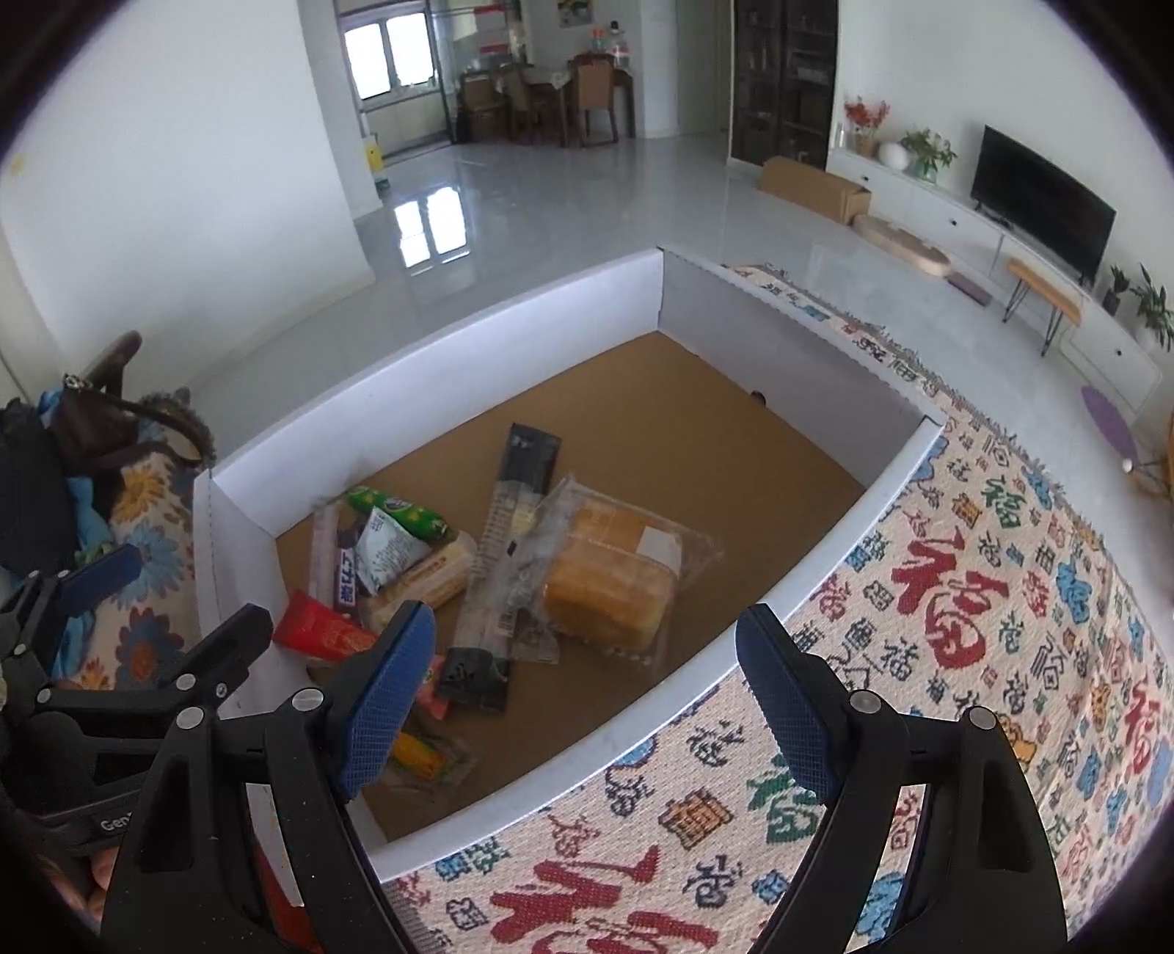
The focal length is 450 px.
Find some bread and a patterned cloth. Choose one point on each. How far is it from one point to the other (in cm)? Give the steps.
Bread: at (609, 588), depth ~ 23.8 cm
Patterned cloth: at (625, 862), depth ~ 19.5 cm
Difference in the image plane ~ 16.4 cm
Depth difference = 23.8 - 19.5 = 4.3 cm
Straight-line distance = sqrt(difference in the image plane**2 + depth difference**2) = sqrt(16.4**2 + 4.3**2) = 17.0 cm
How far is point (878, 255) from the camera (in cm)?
170.4
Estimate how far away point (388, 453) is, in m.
0.367
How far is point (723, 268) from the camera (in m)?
0.360
